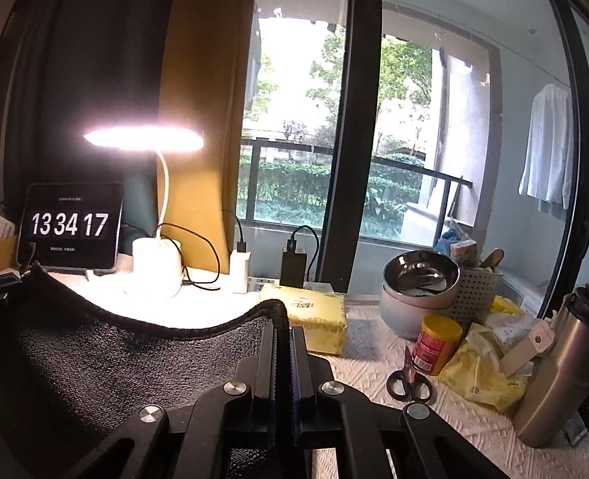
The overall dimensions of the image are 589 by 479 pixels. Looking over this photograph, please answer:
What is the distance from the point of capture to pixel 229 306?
41.6cm

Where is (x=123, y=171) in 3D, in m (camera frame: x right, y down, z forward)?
(-0.328, -0.137, 0.448)

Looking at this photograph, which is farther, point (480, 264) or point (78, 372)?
point (480, 264)

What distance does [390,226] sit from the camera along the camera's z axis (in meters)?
2.450

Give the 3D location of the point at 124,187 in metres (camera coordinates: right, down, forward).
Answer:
(-0.328, -0.107, 0.457)

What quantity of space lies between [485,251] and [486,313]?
1.984 meters

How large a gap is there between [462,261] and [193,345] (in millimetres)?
408

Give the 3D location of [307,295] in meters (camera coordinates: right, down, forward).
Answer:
(0.018, 0.078, 0.376)

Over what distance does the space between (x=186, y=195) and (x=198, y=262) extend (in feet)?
0.417

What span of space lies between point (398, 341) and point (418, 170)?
2.006 m

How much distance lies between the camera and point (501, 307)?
38.8 cm

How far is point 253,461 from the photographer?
0.084 metres

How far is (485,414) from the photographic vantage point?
0.687 feet

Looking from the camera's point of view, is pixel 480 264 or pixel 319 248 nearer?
pixel 480 264

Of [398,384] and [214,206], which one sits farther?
[214,206]

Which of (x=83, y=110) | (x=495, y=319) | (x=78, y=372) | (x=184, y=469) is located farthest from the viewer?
(x=83, y=110)

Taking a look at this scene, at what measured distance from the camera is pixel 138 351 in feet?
0.411

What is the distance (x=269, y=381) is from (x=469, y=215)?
235.7cm

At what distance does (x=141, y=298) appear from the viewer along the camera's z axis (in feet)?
1.282

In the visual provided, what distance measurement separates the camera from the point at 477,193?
183.6 centimetres

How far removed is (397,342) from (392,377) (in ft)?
0.288

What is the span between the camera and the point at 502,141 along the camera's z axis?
1635 mm

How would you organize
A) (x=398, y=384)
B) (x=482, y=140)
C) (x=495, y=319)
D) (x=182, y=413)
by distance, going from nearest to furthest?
(x=182, y=413)
(x=398, y=384)
(x=495, y=319)
(x=482, y=140)
